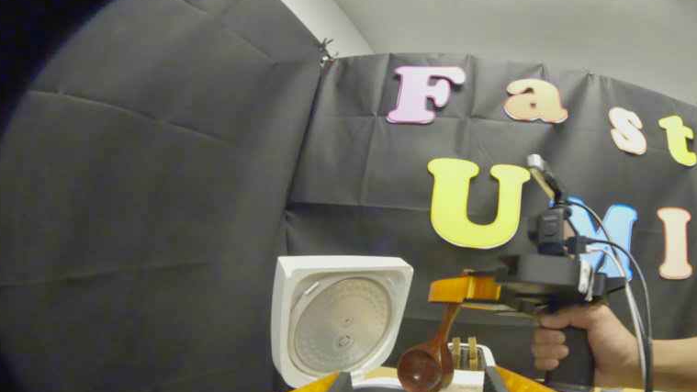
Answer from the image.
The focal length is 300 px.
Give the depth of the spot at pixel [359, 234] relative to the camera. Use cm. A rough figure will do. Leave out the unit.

102

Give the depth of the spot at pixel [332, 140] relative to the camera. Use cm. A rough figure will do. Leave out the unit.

115

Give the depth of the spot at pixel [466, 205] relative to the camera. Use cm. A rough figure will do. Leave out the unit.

92

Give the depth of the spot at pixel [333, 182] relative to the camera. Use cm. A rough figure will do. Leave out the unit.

110

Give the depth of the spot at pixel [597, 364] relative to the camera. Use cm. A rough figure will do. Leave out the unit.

14

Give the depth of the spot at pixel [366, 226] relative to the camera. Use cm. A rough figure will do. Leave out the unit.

102

